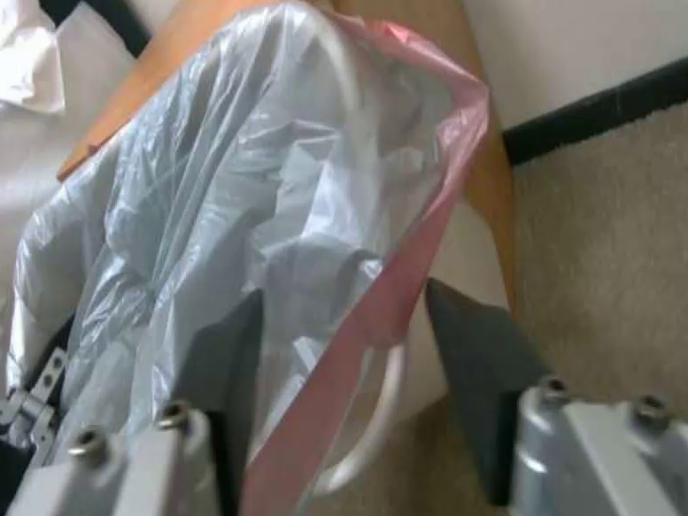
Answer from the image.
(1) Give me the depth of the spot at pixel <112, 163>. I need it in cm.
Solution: 19.8 centimetres
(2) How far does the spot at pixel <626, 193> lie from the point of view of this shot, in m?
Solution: 0.606 metres
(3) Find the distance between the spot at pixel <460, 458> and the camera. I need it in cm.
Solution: 54.2 centimetres
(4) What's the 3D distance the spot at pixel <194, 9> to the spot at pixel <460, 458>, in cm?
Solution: 53.9 centimetres
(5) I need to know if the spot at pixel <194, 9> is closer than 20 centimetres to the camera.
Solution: No
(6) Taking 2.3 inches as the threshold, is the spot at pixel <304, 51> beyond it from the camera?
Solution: Yes
